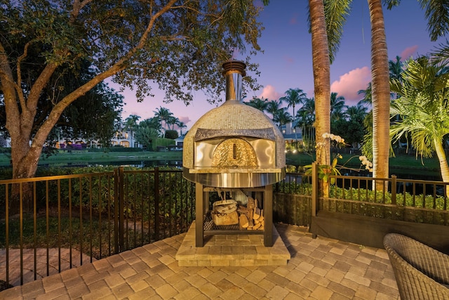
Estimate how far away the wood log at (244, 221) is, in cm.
311.4
